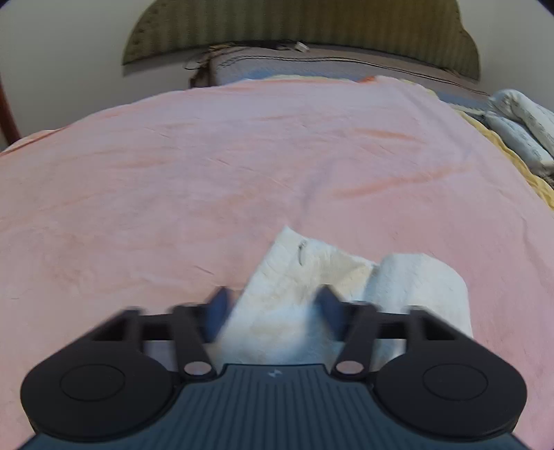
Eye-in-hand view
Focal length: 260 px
Of the pair the cuff at (311, 273) and the pink blanket at (242, 148), the one farther out is the pink blanket.
In terms of distance to the camera, between the olive headboard at (301, 24) and the point at (187, 191) the larger belongs to the olive headboard at (301, 24).
As far as I can tell, the point at (171, 81) is 948 millimetres from the camera.
